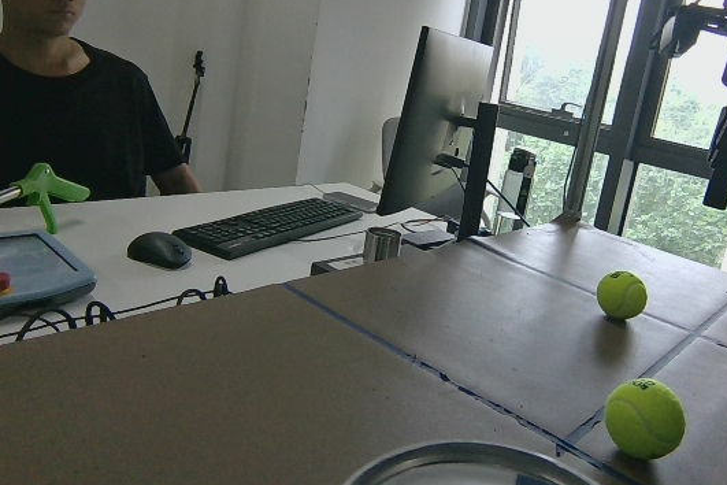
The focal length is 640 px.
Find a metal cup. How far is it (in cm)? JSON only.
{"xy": [381, 240], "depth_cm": 99.8}
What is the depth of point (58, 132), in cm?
133.7
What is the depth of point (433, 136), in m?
1.166
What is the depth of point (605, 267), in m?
1.119
